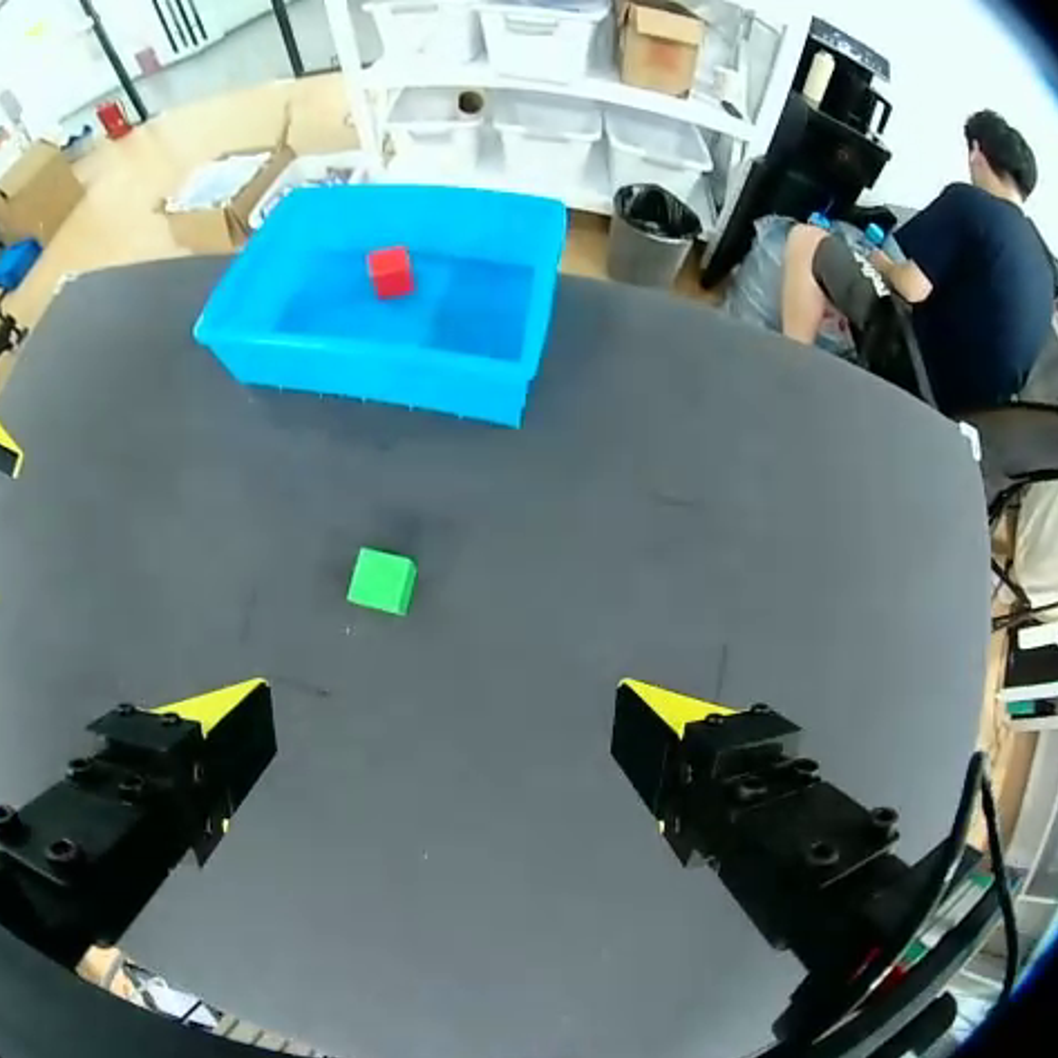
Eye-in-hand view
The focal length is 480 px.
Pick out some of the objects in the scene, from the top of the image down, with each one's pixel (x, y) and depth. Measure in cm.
- white storage bin: [426, 126]; 98.1 cm
- white storage bin: [549, 142]; 97.6 cm
- white storage bin: [672, 155]; 92.0 cm
- white shelf: [593, 193]; 111.4 cm
- cardboard box: [222, 227]; 112.1 cm
- gray trash can: [652, 235]; 97.0 cm
- red cube: [390, 269]; 30.9 cm
- blue plastic bin: [296, 309]; 34.1 cm
- green cube: [381, 580]; 25.0 cm

